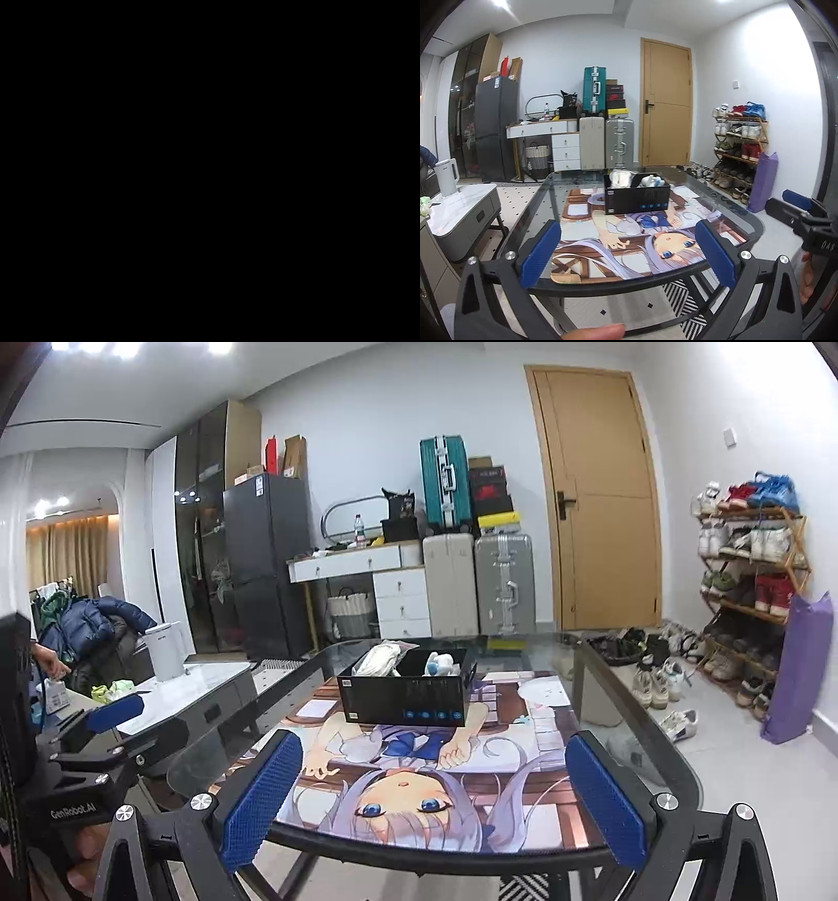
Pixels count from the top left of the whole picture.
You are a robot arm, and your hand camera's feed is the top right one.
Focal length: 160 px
does the point at (671, 111) exceed 120cm in distance from the camera
yep
nearer the camera? the white plush toy near (652, 180) or the point at (594, 90)
the white plush toy near (652, 180)
whats closer to the camera the point at (684, 137) or the shoe rack near (738, 149)
the shoe rack near (738, 149)
What distance separates the point at (612, 218) from the black box near (638, 199)?
8cm
Report the depth value at the black box near (638, 199).
41cm
how about the point at (546, 61), is it farther than 90cm from the camera
yep
